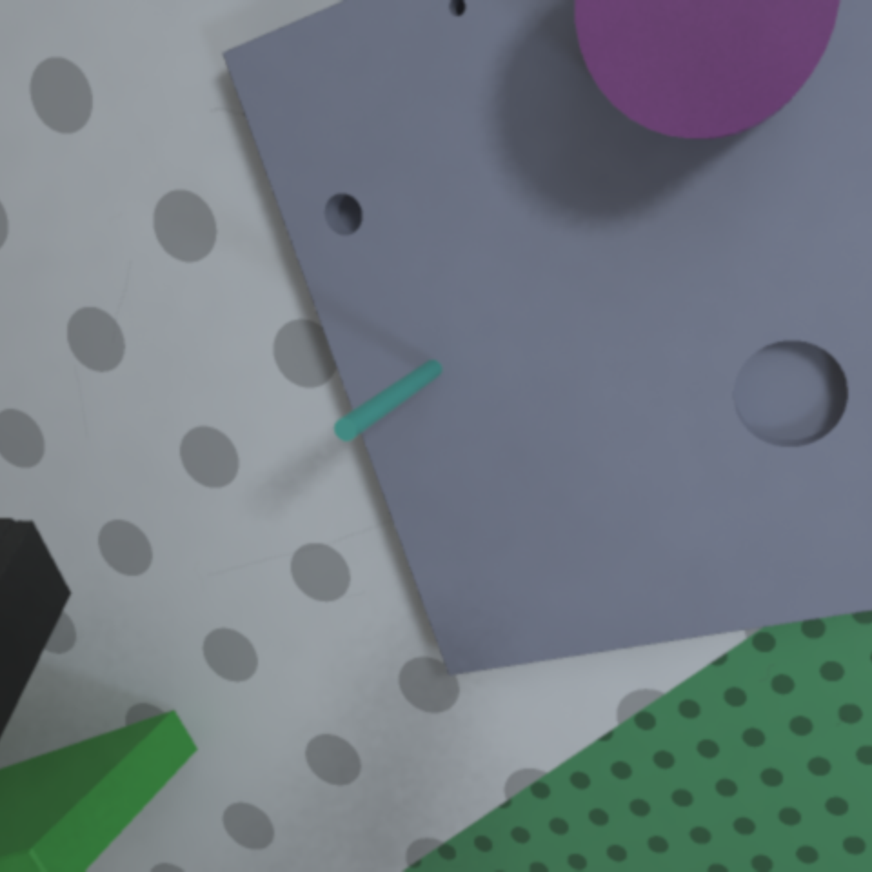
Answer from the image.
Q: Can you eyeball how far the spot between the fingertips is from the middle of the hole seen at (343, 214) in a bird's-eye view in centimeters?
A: 8.3
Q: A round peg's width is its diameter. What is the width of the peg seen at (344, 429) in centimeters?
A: 0.5
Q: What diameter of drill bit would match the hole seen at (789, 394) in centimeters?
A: 2.7
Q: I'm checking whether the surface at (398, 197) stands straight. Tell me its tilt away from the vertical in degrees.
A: 90
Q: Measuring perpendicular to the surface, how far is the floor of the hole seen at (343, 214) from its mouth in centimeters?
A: 0.9
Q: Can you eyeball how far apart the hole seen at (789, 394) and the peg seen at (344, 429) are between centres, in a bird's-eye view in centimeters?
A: 9.0
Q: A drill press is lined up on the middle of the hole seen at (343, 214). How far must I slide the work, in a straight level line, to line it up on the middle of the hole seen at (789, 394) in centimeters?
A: 12.0
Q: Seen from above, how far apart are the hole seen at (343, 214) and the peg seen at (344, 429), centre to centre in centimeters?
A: 4.5
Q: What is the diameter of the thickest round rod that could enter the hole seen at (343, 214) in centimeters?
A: 1.0
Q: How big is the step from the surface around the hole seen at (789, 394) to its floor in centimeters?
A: 0.6
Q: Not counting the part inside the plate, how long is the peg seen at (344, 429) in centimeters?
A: 5.5
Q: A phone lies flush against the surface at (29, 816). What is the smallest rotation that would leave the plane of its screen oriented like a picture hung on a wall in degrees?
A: 0
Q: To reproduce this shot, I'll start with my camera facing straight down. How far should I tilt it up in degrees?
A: 26
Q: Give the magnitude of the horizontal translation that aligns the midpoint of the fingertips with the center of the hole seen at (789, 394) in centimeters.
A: 3.8
